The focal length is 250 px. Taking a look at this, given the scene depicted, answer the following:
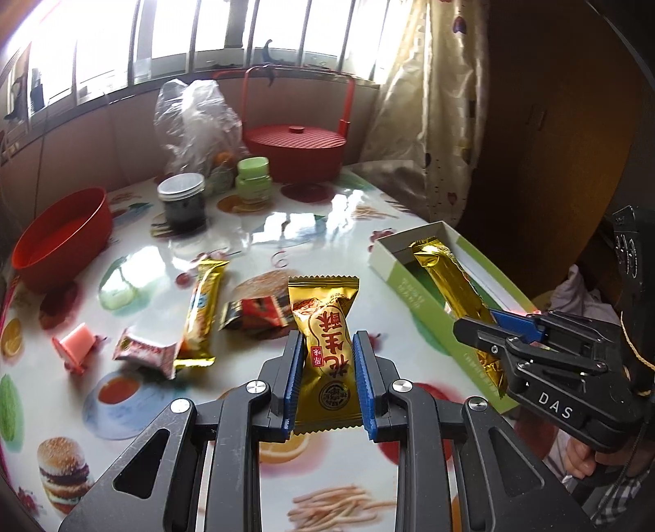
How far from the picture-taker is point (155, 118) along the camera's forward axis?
1.028 ft

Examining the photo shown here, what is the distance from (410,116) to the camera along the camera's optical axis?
66.2cm

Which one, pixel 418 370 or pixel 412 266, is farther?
pixel 412 266

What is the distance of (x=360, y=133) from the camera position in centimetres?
72.5

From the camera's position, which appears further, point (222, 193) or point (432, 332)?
point (222, 193)

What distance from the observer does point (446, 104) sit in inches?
21.92

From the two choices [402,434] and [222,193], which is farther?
[222,193]

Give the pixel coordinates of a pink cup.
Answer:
(76,344)

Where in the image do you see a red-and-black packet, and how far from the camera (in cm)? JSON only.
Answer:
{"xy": [256, 313], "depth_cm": 22.3}

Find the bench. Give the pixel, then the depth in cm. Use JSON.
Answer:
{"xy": [295, 229], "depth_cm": 34.7}

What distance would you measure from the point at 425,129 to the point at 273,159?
1.542ft

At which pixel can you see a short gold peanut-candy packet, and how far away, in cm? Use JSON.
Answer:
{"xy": [324, 344], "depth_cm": 11.2}

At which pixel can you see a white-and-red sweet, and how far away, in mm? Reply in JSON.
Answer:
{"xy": [143, 354], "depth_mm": 169}

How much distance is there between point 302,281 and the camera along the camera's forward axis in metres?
0.139

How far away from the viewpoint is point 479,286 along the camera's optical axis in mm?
314

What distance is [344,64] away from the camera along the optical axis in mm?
560

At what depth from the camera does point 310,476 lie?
0.144 metres

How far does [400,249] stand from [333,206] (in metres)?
0.140

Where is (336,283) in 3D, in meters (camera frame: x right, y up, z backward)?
(0.006, -0.005, -0.137)

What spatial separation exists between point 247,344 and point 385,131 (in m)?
0.760

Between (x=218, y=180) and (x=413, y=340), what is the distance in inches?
15.21

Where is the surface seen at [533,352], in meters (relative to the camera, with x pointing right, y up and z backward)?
(0.112, -0.042, -0.097)
